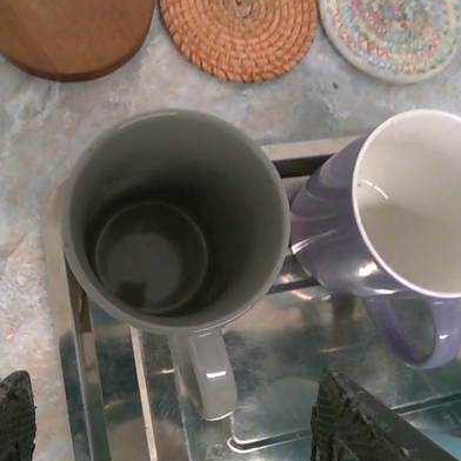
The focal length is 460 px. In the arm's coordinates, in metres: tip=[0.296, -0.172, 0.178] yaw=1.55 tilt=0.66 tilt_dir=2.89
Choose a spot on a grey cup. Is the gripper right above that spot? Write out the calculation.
Grey cup: at (175, 216)
Where the gripper would land: (119, 343)
Error right in the picture ≈ 0.032 m
Error up in the picture ≈ 0.074 m
Picture right, in the arm's axes = (cos(yaw), sin(yaw)) = (cos(1.55), sin(1.55)) = (0.021, 1.000)
Picture up, in the arm's axes = (-sin(yaw), cos(yaw)) = (-1.000, 0.021)
Move = error right * picture right + error up * picture up = 0.032 * (0.021, 1.000) + 0.074 * (-1.000, 0.021) = (-0.073, 0.034) m
New position = tip + move = (0.296, -0.172) + (-0.073, 0.034) = (0.223, -0.138) m
Distance to move = sqrt((-0.073)^2 + 0.034^2) = 0.081 m
Lined up (within 0.02 m)? 0.081 >= 0.02, so no
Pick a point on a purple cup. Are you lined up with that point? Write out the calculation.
Purple cup: at (434, 205)
Where the gripper would land: (119, 343)
Error right in the picture ≈ 0.171 m
Error up in the picture ≈ 0.076 m
Picture right, in the arm's axes = (cos(yaw), sin(yaw)) = (cos(1.55), sin(1.55)) = (0.021, 1.000)
Picture up, in the arm's axes = (-sin(yaw), cos(yaw)) = (-1.000, 0.021)
Move = error right * picture right + error up * picture up = 0.171 * (0.021, 1.000) + 0.076 * (-1.000, 0.021) = (-0.072, 0.173) m
New position = tip + move = (0.296, -0.172) + (-0.072, 0.173) = (0.224, 0.001) m
Distance to move = sqrt((-0.072)^2 + 0.173^2) = 0.187 m
Lined up (within 0.02 m)? 0.187 >= 0.02, so no
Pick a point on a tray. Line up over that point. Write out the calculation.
Tray: at (69, 352)
Where the gripper would land: (119, 343)
Error right in the picture ≈ -0.027 m
Error up in the picture ≈ -0.004 m
Picture right, in the arm's axes = (cos(yaw), sin(yaw)) = (cos(1.55), sin(1.55)) = (0.021, 1.000)
Picture up, in the arm's axes = (-sin(yaw), cos(yaw)) = (-1.000, 0.021)
Move = error right * picture right + error up * picture up = -0.027 * (0.021, 1.000) + (-0.004) * (-1.000, 0.021) = (0.003, -0.027) m
New position = tip + move = (0.296, -0.172) + (0.003, -0.027) = (0.299, -0.199) m
Distance to move = sqrt(0.003^2 + (-0.027)^2) = 0.027 m
Lined up already (within 0.02 m)? 0.027 >= 0.02, so no
